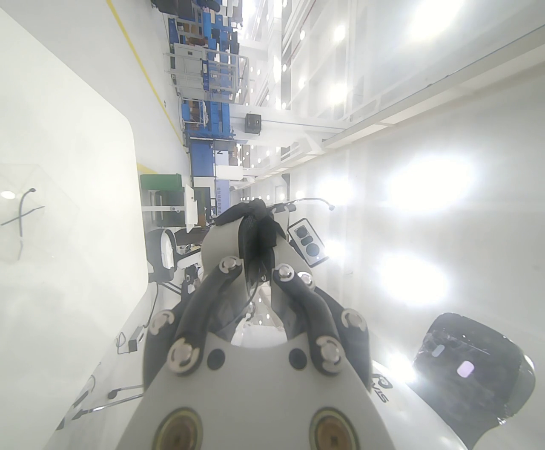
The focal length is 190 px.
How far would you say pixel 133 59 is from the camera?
7.528 ft

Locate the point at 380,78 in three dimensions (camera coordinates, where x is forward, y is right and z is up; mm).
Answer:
(3552, 2210, 2710)

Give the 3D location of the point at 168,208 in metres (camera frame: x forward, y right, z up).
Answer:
(2.264, -1.117, 0.177)

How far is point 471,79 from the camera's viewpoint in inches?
97.68

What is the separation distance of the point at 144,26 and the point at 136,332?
3969 mm

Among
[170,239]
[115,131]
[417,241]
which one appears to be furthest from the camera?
[417,241]

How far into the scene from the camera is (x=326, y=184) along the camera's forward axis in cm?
513.6

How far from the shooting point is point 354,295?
4307 mm

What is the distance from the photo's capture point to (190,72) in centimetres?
421.6

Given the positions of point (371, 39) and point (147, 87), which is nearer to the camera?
point (147, 87)

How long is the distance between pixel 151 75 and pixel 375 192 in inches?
174.17

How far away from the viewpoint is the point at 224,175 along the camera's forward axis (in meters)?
5.98

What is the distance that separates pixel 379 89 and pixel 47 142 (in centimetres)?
479.6

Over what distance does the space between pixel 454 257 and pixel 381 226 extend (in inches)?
45.96

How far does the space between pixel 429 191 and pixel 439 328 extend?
3.52 meters

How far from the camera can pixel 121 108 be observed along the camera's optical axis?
2.00 metres

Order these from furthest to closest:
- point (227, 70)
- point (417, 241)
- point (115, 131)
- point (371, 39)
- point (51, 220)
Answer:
point (227, 70), point (371, 39), point (417, 241), point (115, 131), point (51, 220)

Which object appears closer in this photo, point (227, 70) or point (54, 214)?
point (54, 214)

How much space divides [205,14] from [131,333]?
18.922 ft

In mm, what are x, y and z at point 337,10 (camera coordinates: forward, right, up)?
(4037, 1609, 4509)

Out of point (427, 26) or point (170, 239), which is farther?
point (427, 26)

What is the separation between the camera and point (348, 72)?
161.71 inches

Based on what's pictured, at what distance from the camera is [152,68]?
2.93 meters
